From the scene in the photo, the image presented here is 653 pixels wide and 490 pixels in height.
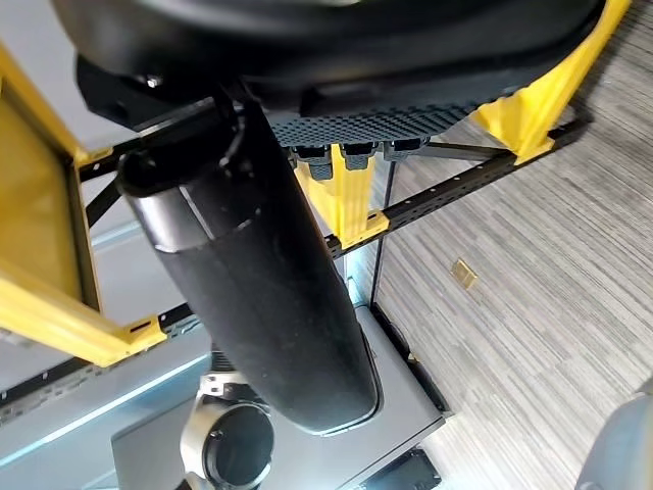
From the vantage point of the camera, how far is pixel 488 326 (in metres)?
1.146

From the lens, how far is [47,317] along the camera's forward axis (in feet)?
1.080

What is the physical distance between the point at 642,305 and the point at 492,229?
1.269ft

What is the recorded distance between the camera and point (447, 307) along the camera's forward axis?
1.363 metres

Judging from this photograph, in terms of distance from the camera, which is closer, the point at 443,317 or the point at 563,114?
the point at 563,114

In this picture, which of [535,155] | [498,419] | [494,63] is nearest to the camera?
[494,63]

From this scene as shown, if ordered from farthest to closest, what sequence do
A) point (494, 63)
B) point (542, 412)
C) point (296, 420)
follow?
1. point (542, 412)
2. point (296, 420)
3. point (494, 63)

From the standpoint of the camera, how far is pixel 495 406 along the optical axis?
1321 millimetres

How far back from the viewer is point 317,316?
6.6 centimetres

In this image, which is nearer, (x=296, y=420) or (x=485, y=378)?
(x=296, y=420)

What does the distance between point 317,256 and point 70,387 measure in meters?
0.528

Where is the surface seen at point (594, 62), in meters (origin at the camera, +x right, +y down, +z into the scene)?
(0.480, -0.341, 0.539)

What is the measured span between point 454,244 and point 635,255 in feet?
1.804

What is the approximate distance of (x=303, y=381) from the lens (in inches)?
2.95

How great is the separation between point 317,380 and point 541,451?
153.5cm

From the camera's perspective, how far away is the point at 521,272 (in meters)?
0.899

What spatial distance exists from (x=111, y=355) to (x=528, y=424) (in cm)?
139.1

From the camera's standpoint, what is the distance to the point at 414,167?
3.818ft

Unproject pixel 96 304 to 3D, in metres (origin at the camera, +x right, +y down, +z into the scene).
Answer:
(-0.298, 0.065, 0.401)

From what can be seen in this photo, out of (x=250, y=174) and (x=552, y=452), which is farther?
(x=552, y=452)

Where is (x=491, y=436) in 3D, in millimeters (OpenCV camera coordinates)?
(785, 858, 1448)

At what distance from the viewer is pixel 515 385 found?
113.8 cm

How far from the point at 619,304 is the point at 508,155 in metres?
0.449
